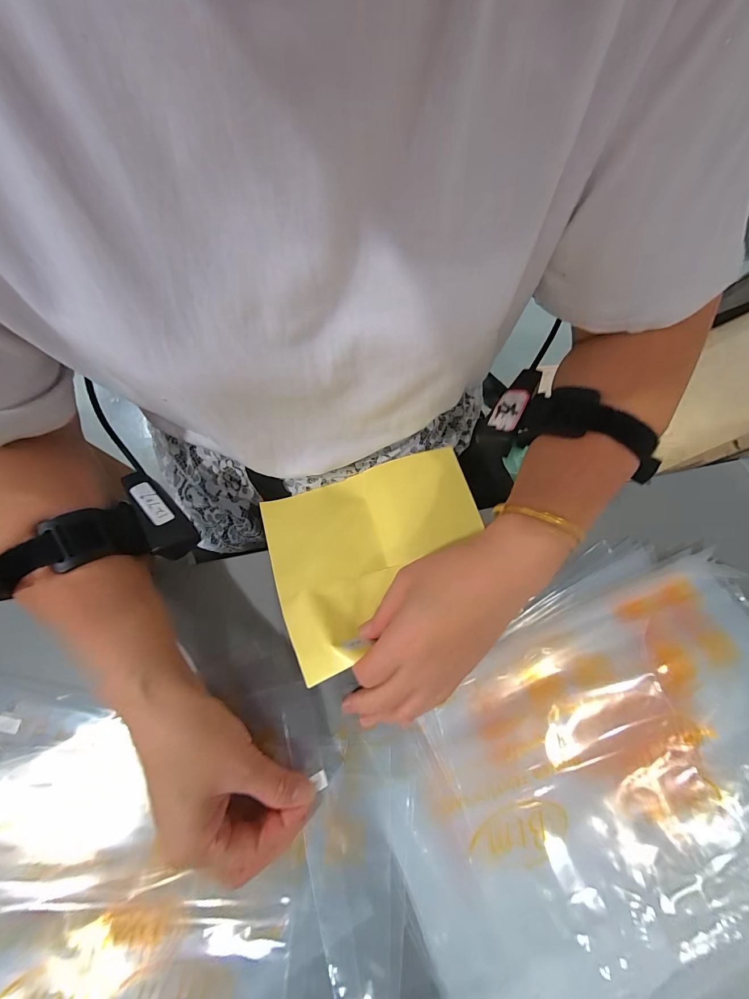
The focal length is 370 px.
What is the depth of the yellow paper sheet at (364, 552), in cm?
32.3
